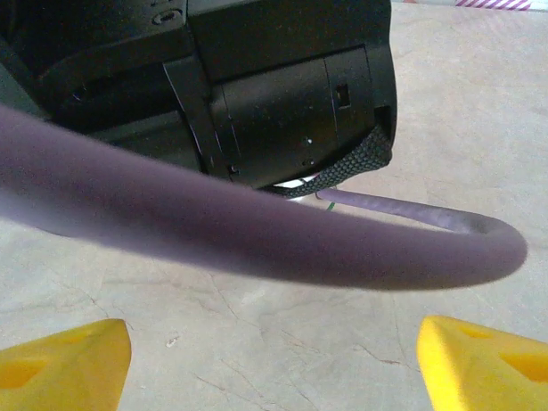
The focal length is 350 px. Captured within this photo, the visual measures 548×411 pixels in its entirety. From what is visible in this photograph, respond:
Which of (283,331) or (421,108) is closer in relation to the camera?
(283,331)

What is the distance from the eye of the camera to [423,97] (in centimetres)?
38.1

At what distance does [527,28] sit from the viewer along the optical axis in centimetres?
41.8

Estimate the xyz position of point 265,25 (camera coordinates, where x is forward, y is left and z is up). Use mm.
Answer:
(87, 2, 45)

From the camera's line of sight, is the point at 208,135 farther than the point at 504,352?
Yes

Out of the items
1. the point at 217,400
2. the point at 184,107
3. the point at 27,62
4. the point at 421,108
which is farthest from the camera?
the point at 421,108

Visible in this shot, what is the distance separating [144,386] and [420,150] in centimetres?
31.1

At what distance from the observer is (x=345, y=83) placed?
0.321 ft

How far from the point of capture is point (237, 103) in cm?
9.7

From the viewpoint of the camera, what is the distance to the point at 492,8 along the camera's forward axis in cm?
46.2

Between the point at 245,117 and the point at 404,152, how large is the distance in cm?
27.6

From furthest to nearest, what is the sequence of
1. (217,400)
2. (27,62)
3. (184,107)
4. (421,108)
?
(421,108) > (217,400) > (184,107) > (27,62)

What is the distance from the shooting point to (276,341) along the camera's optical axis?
0.836 ft

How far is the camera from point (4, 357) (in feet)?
0.227

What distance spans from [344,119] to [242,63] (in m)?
0.033

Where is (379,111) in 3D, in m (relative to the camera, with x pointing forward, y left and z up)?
(0.105, -0.031, 0.028)

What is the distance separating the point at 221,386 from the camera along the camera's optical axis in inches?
9.57

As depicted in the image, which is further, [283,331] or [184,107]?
[283,331]

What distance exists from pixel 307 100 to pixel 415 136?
0.935 ft

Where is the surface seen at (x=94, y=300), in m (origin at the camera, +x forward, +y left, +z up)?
(0.303, 0.158, -0.084)

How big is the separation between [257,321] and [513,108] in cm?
32.0

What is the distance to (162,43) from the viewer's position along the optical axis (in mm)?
81

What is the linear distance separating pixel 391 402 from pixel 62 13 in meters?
0.251
